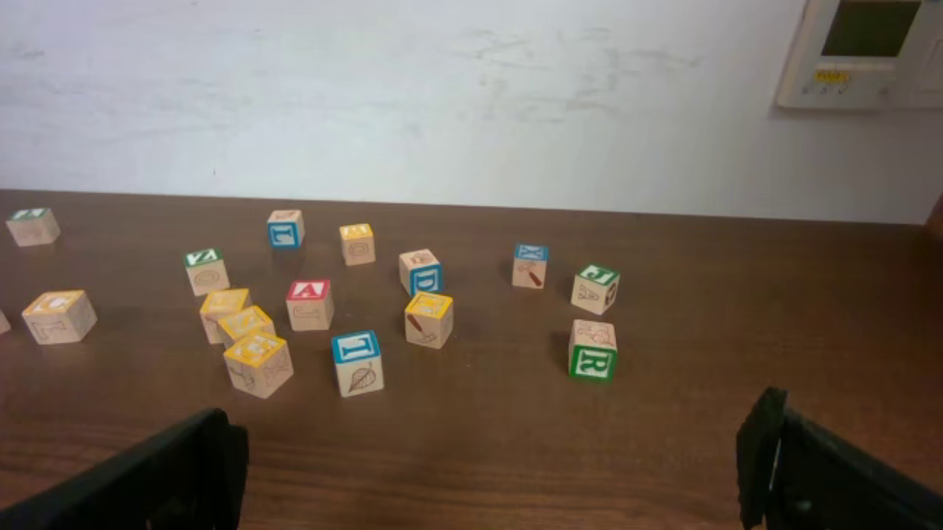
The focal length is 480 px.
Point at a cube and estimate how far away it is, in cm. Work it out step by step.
Location: (61, 317)
Edge pixels: (58, 291), (61, 341)
Size in the image = √((61 − 58)² + (341 − 291)²) = 50 px
Real size ≈ 3.9 cm
Distance = focal length × real size ÷ size in the image = 480 × 3.9 ÷ 50 = 37.4 cm
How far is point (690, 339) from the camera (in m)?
0.396
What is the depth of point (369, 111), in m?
0.571
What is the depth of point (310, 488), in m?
0.270
